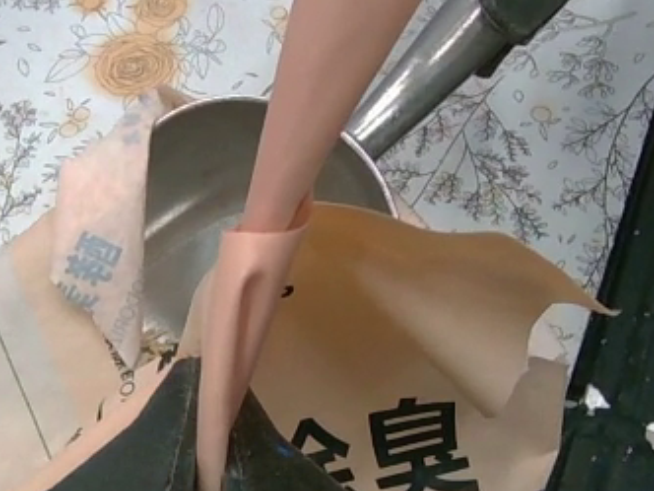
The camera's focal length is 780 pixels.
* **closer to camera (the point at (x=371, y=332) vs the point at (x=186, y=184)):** The point at (x=371, y=332).
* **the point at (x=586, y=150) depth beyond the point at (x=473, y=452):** 19.5 centimetres.
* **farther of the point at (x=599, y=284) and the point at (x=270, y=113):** The point at (x=599, y=284).
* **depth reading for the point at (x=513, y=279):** 14.5 centimetres.
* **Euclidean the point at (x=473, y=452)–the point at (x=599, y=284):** 18.4 centimetres.
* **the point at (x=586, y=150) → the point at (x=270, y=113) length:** 29.3 centimetres.
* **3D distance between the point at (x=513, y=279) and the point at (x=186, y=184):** 10.4 centimetres.
